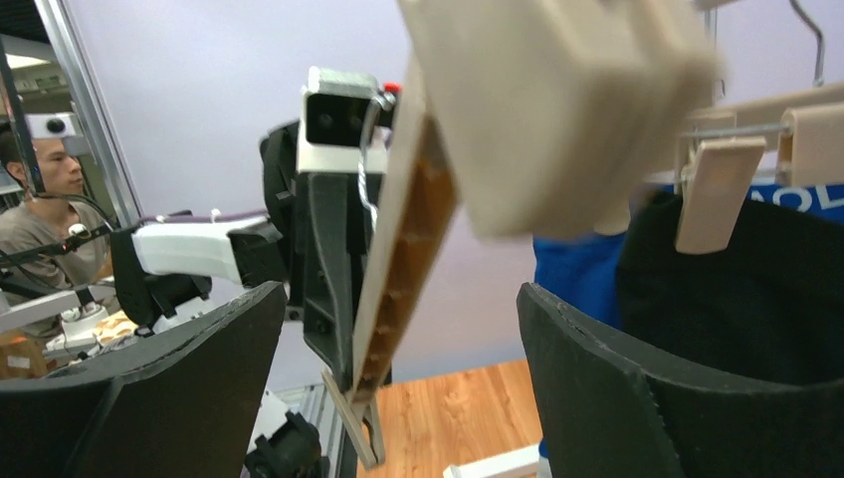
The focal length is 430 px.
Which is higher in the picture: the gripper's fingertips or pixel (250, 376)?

the gripper's fingertips

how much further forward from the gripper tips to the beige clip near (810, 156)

about 5.5 centimeters

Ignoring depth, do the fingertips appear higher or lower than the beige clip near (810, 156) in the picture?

lower

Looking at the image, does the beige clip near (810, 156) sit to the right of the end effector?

yes

